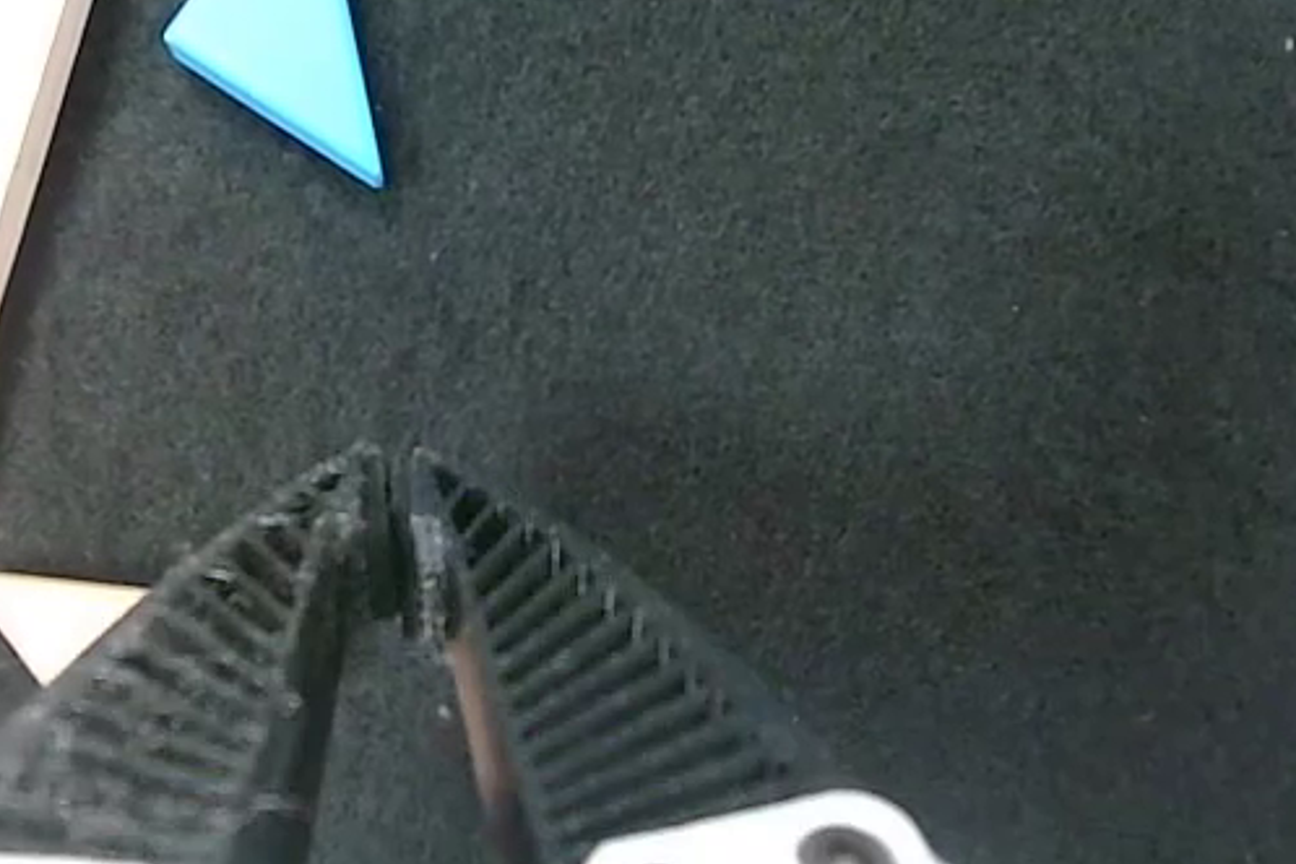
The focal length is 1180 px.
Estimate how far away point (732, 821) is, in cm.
8.2
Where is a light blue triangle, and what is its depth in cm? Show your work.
Location: (284, 19)
Opposite edges: (168, 50), (352, 12)
Apparent span = √((352 - 168)² + (50 - 12)²) = 188 px
Real span ≈ 2.4 cm
Depth = focal length · real span / apparent span = 1180 · 2.4 / 188 = 15.1 cm
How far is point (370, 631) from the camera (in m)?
0.154
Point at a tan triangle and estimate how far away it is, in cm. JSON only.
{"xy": [58, 620], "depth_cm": 14.6}
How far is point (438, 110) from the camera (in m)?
0.163
